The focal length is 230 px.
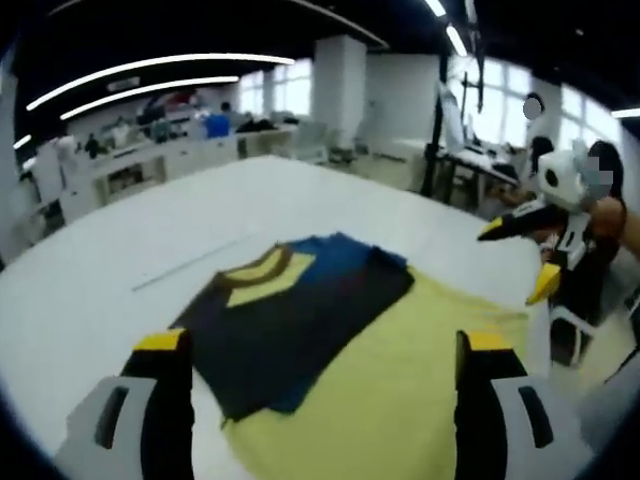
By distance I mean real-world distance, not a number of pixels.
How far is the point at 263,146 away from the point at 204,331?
313.9cm

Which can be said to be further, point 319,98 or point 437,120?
point 319,98

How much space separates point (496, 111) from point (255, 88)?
19.448 feet

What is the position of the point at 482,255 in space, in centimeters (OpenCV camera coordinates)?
(33.8, 3.2, 38.7)

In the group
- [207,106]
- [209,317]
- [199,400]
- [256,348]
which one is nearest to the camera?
[199,400]

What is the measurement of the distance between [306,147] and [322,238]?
7.348 feet

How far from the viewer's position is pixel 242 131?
2.372 m

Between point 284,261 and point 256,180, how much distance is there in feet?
1.524

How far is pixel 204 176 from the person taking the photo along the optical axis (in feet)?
2.608

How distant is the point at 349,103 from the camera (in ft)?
12.059

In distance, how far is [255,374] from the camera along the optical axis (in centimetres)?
19.5

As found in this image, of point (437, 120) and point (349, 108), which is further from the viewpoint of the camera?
point (349, 108)

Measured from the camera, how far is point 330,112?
12.835 feet

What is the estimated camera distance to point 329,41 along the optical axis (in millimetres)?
3169

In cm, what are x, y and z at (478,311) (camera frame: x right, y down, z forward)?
(23.1, 10.6, 26.3)

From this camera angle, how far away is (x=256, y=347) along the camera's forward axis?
22.3cm

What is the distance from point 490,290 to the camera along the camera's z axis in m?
0.299

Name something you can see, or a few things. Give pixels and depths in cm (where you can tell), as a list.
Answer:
- thin pale strip (170, 274): 32.0 cm
- pale yellow template sheet (409, 393): 17.8 cm
- white table (99, 264)
- folded garment (291, 313): 26.8 cm
